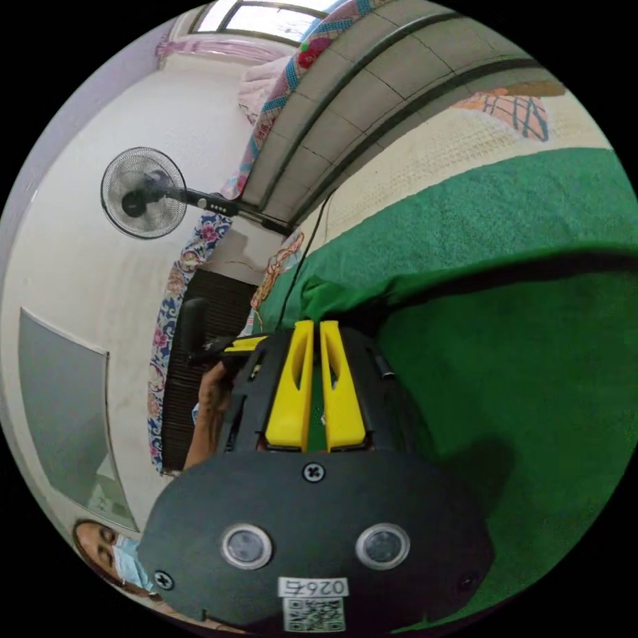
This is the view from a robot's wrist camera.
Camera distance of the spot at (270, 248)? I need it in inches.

61.2 in

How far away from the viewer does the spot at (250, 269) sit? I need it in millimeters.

1432 mm

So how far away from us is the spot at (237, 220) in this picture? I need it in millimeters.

1415 mm

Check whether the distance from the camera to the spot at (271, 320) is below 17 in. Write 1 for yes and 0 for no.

0

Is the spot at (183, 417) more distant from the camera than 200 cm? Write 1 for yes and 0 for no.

0

